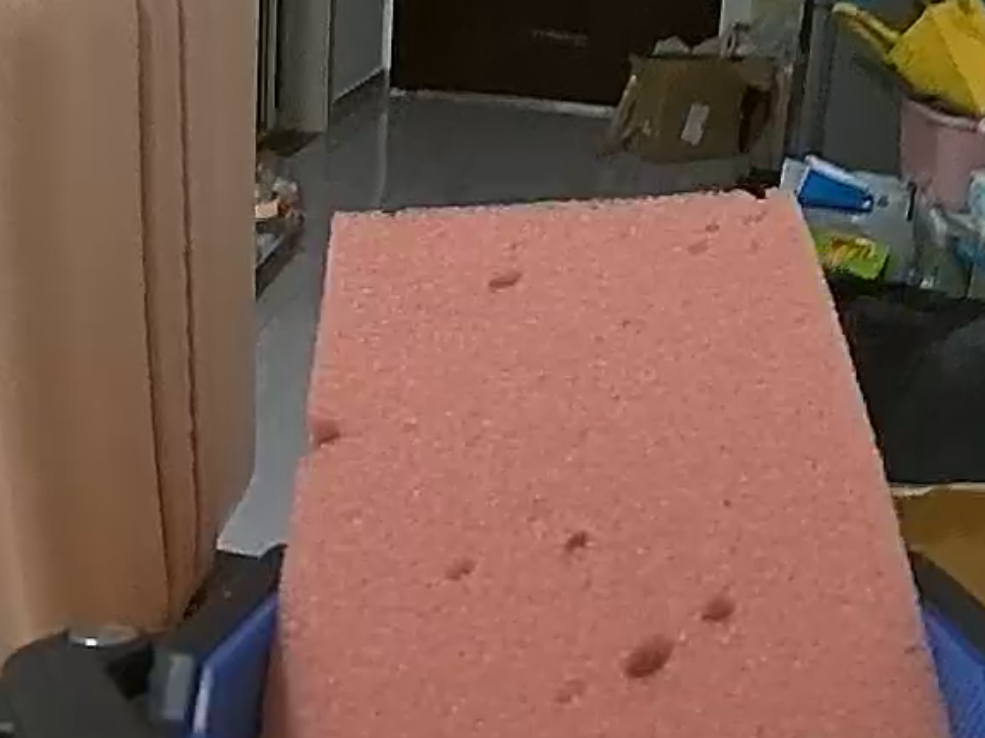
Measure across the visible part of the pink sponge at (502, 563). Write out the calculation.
Real size: about 6.7 cm
Endpoints: (284, 576), (900, 541)
Size in pixels = sqrt((900 - 284)^2 + (576 - 541)^2) = 617 px
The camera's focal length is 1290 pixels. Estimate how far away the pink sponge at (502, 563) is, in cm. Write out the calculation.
Distance from the camera = focal length * real size / size in pixels = 1290 * 6.7 / 617 = 14.0 cm
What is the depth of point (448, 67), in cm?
468.8
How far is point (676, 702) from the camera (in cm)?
12.1
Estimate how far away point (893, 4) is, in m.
2.57
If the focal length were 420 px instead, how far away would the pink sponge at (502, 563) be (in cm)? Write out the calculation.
Distance from the camera = focal length * real size / size in pixels = 420 * 6.7 / 617 = 4.6 cm
